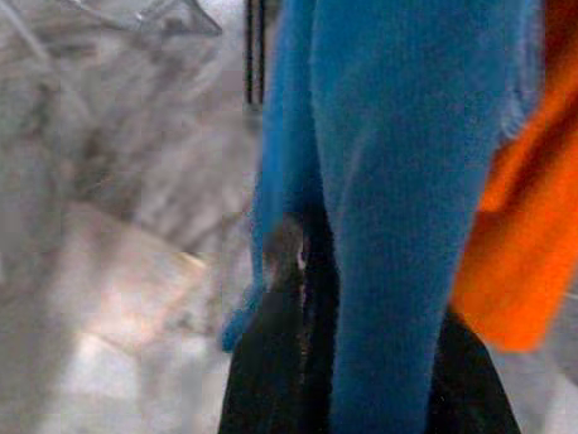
Give a pixel on a blue garment, and its distance along the optical axis in mm. Answer: <404, 181>, 57 mm
Given 80 mm, is the spot at pixel <324, 367> nearer the camera than that? Answer: yep
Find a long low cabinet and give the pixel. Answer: no long low cabinet visible
